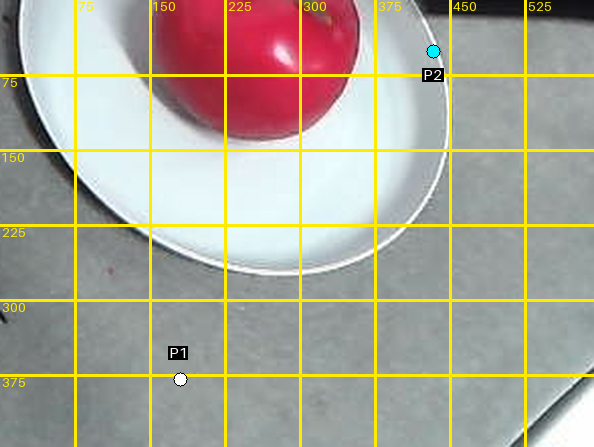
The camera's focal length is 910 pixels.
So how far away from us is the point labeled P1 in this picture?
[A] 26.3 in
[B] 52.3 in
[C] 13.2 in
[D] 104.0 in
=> C
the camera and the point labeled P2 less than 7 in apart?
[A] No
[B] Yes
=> A
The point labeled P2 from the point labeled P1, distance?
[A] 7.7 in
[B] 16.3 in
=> A
